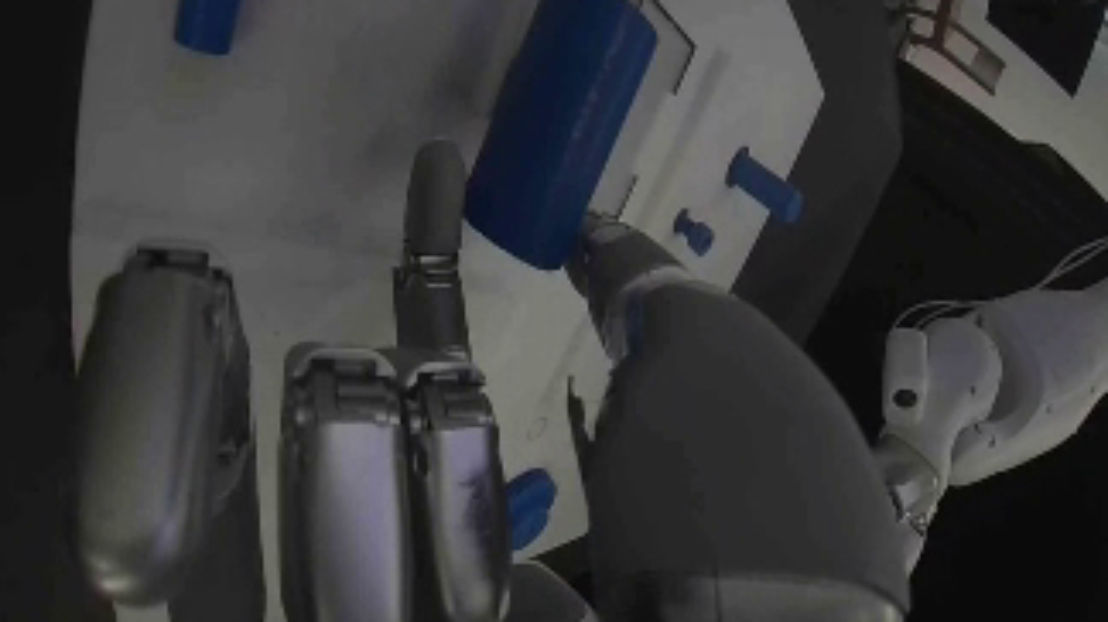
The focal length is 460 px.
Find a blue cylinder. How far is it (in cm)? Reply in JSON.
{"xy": [579, 66], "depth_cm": 10.6}
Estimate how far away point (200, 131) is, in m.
0.10
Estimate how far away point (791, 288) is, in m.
0.45
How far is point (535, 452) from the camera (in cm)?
28.3
